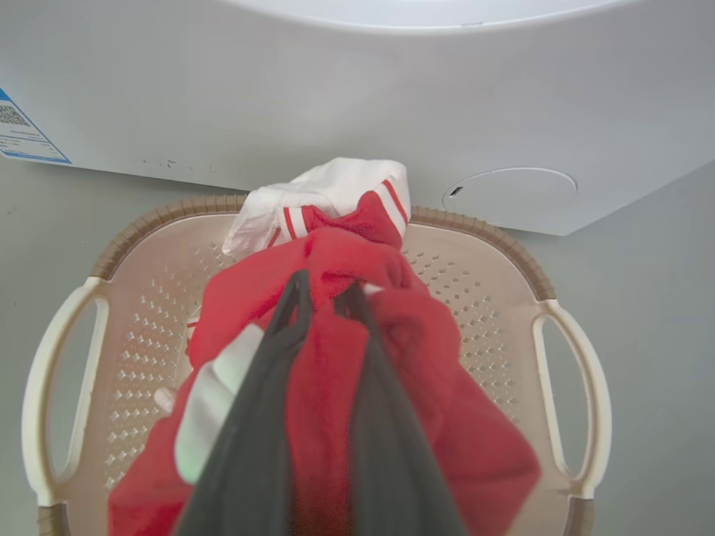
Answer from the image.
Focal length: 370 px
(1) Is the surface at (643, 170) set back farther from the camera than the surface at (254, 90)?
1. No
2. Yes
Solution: 2. Yes
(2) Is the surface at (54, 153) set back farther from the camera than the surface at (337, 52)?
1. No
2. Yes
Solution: 2. Yes
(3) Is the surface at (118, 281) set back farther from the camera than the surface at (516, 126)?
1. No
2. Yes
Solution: 1. No
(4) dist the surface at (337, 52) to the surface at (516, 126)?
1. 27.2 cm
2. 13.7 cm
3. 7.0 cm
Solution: 2. 13.7 cm
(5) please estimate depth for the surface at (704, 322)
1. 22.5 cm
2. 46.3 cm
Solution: 2. 46.3 cm
